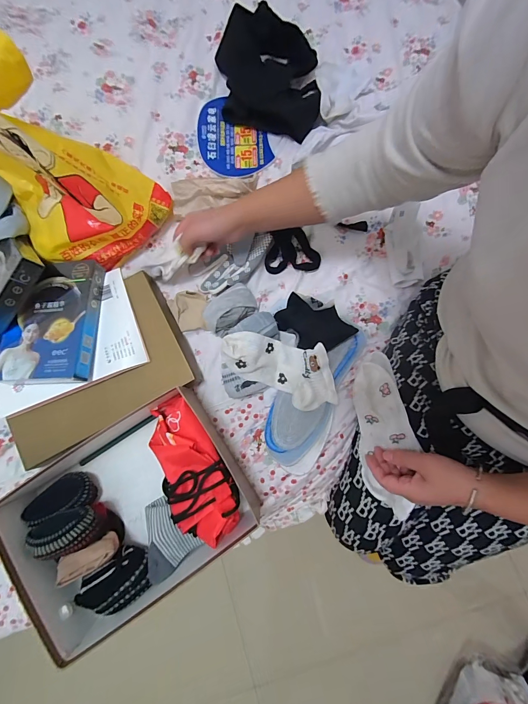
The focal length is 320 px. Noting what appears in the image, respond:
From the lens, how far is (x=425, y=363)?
1.515 feet

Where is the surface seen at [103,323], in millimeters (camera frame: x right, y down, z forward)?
(-253, -45, 505)

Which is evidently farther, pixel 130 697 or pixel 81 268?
pixel 130 697

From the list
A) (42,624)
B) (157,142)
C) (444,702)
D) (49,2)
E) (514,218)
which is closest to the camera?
(514,218)

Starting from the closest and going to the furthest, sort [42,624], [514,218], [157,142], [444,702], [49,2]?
[514,218] < [42,624] < [157,142] < [49,2] < [444,702]

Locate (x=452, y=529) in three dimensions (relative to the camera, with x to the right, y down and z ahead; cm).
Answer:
(28.9, 27.0, 49.3)

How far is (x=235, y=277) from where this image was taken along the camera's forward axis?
528mm

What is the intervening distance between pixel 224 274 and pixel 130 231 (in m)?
0.16

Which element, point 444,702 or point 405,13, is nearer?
point 405,13

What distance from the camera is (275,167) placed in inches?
23.00

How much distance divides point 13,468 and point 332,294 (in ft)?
1.96

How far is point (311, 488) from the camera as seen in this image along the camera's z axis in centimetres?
53.0

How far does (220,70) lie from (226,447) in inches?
28.11

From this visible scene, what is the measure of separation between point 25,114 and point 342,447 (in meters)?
0.85

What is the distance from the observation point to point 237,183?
0.56 metres

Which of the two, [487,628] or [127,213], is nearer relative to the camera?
[127,213]

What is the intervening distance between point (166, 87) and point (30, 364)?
0.57m

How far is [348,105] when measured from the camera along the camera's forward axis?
0.56 metres

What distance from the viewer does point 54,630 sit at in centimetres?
42.6

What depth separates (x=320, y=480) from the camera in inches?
20.74

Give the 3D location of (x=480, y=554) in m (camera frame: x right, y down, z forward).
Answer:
(0.325, 0.302, 0.484)

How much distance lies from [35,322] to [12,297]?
0.04 meters

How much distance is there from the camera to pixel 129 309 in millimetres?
513
